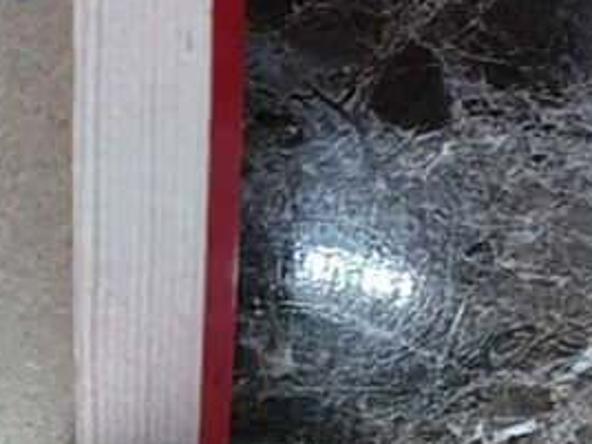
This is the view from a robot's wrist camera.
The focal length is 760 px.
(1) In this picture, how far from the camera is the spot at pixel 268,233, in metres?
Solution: Estimated at 0.160m.
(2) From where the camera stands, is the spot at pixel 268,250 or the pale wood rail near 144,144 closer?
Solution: That would be the pale wood rail near 144,144.
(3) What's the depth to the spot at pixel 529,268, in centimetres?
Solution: Approximately 16.0cm.
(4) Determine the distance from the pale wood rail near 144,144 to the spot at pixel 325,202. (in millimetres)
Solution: 83mm
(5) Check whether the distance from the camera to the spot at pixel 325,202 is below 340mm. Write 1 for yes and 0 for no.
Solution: 1
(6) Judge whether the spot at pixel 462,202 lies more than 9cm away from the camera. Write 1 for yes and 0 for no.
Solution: 1
